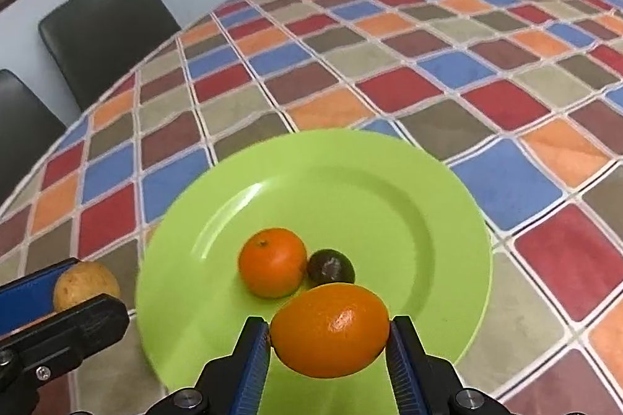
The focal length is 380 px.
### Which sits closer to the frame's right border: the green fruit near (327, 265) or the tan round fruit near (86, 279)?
the green fruit

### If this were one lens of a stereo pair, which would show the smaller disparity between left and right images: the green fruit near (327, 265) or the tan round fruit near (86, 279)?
the green fruit

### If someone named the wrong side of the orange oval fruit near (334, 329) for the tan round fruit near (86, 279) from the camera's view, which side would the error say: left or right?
right

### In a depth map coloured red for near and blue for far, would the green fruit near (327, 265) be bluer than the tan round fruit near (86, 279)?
yes

